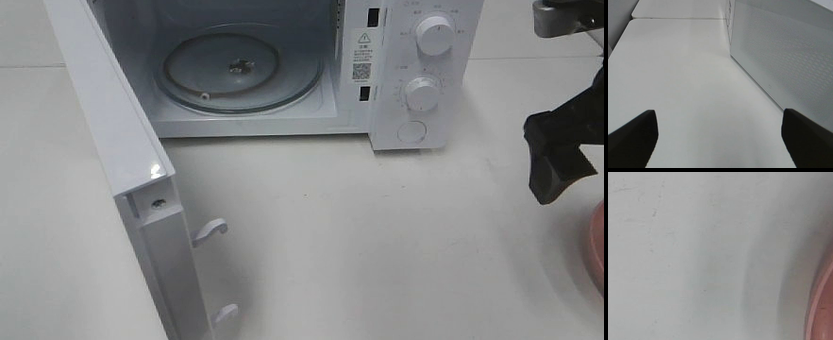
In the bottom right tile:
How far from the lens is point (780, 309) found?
278 millimetres

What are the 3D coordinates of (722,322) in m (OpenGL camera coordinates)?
(0.002, -0.043, -0.275)

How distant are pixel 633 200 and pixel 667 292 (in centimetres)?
5.9

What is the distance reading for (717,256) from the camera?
269mm

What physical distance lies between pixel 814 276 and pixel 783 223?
0.041m

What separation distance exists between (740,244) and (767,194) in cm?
3.5

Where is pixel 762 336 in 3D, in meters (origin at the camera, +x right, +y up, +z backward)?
(0.028, -0.053, -0.279)

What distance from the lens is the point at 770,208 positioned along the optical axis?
26.9cm

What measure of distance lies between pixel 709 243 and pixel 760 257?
3.4 cm

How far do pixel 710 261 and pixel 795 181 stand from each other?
7.2 cm

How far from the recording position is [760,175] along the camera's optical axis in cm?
26.5

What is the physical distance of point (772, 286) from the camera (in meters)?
0.275

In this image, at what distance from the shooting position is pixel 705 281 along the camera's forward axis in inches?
10.66

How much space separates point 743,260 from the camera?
0.891ft

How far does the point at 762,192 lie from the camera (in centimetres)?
26.7

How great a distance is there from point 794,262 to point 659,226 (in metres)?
0.088

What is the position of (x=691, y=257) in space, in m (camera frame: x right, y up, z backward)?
(-0.018, -0.001, -0.268)

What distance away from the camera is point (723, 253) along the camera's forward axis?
270mm
